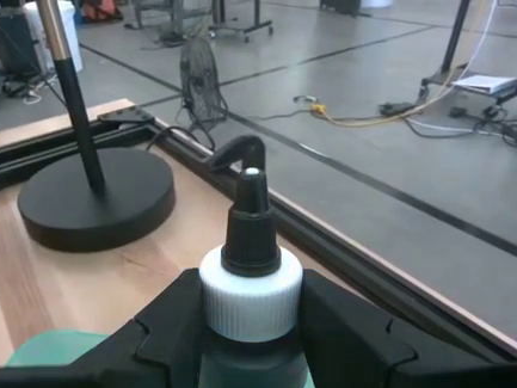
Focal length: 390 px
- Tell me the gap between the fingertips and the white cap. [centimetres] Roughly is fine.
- 2 cm
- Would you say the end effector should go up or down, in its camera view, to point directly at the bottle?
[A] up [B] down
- [B] down
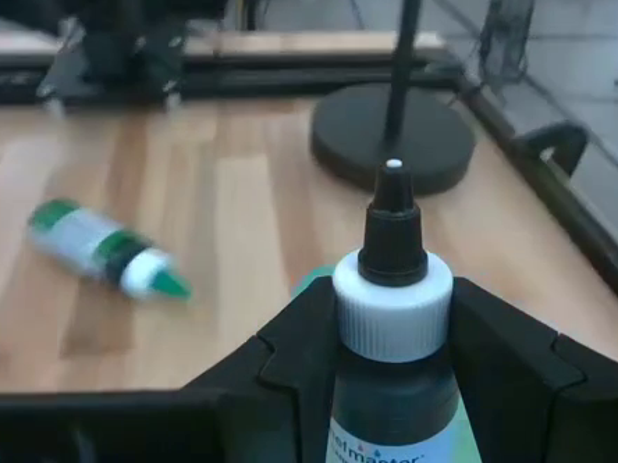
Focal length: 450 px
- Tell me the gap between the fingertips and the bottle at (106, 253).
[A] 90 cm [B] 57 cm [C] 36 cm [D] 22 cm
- [D] 22 cm
